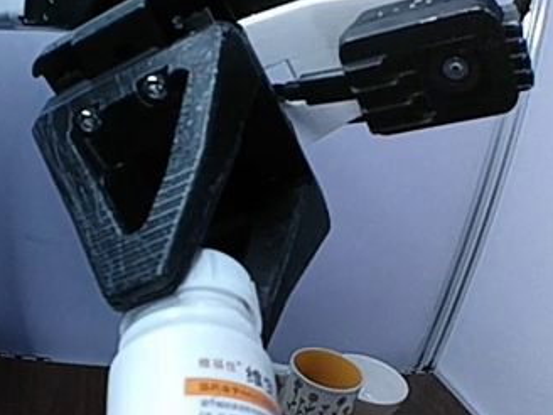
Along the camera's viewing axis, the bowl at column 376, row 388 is 73.3cm out.
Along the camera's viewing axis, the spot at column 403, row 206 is 86.1cm out.
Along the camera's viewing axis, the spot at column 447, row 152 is 86.0cm out.
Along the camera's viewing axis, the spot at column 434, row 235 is 90.3cm out.
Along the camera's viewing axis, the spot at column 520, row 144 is 86.7cm out.
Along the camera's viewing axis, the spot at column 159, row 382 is 9.2cm out.
